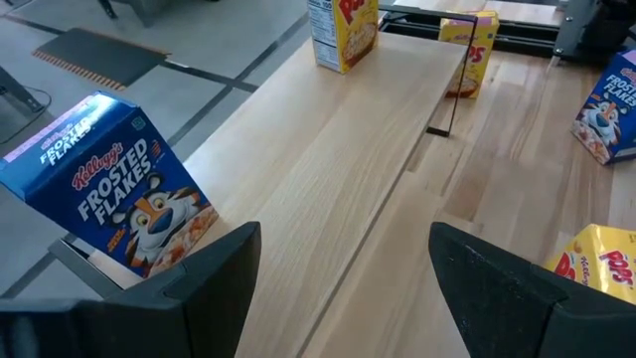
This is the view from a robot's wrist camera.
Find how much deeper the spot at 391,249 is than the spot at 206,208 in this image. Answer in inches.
I'd say 5.3in.
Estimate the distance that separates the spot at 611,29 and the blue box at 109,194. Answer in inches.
Looks like 27.2in.
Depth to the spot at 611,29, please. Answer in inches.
I'd say 19.3in.
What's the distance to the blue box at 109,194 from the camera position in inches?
Depth: 7.3in.
